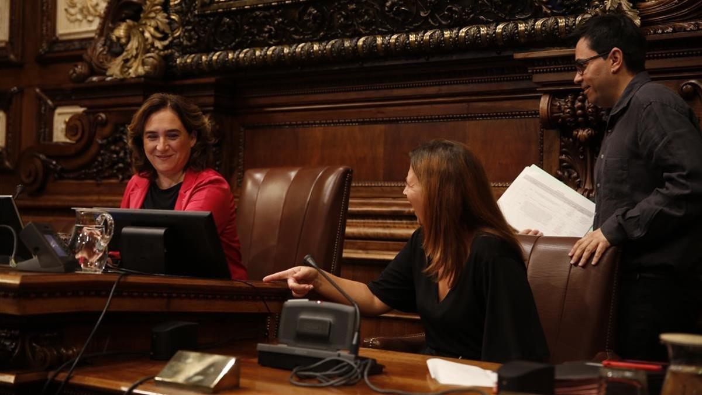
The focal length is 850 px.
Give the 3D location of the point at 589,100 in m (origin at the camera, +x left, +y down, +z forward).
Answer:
(-0.78, -0.32, 2.78)

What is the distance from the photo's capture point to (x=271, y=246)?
2.92 meters

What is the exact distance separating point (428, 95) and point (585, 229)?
101 centimetres

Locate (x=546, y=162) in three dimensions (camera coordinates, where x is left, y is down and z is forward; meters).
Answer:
(-0.73, -0.13, 3.18)

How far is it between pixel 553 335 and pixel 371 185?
4.80 ft

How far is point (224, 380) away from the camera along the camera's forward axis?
144 centimetres

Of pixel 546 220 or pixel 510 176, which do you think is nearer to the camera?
pixel 546 220

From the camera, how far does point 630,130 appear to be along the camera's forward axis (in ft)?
8.54

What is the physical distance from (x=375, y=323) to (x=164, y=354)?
1.74 m

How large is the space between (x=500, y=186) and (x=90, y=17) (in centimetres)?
259

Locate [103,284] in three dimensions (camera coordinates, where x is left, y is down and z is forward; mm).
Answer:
(503, 177, 1727)

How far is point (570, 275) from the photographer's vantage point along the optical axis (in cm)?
234

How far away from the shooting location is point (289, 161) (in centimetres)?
389

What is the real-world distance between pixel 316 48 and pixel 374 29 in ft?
0.90

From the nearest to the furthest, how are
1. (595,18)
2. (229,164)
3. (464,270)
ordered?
(464,270), (595,18), (229,164)

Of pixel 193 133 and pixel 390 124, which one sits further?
pixel 390 124

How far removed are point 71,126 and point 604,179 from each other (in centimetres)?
281

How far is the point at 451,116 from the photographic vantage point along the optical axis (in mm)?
3477

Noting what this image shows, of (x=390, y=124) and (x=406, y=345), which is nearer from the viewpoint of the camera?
(x=406, y=345)

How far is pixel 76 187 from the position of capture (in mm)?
4348

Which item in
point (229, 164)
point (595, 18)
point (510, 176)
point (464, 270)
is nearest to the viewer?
point (464, 270)

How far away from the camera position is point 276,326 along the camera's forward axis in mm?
2232

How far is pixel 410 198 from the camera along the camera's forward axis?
7.34 feet
